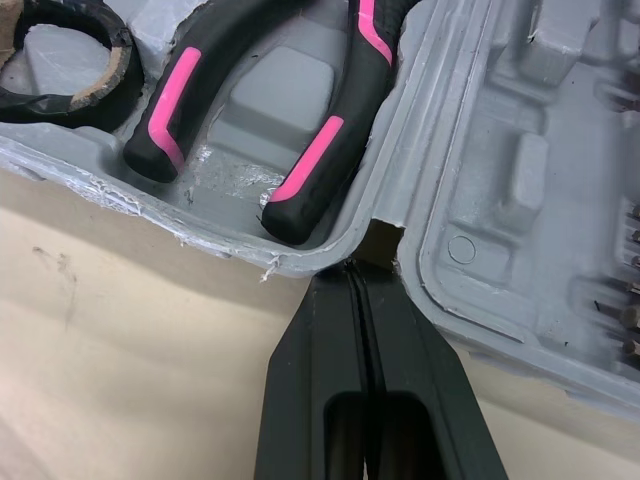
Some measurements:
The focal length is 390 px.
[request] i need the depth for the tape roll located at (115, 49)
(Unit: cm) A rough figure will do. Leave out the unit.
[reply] 10
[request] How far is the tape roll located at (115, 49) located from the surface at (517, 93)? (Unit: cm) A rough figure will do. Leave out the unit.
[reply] 12
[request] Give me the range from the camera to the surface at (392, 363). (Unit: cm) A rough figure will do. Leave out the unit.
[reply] 6
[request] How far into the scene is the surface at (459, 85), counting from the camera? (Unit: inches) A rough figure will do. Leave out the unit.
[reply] 4
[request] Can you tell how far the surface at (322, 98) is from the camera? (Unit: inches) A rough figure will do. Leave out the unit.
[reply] 4
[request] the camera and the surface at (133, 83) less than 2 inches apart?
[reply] No
